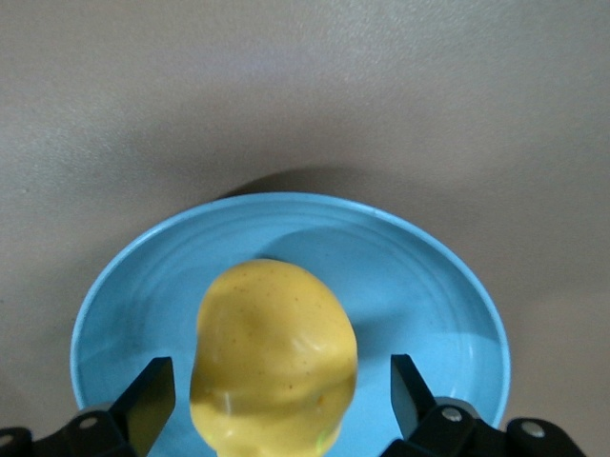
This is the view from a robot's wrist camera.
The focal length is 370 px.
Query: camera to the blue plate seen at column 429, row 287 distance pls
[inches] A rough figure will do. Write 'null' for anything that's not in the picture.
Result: 7 inches
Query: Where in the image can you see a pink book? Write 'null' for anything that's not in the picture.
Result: null
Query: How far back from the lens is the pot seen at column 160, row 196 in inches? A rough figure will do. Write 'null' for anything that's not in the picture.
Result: null
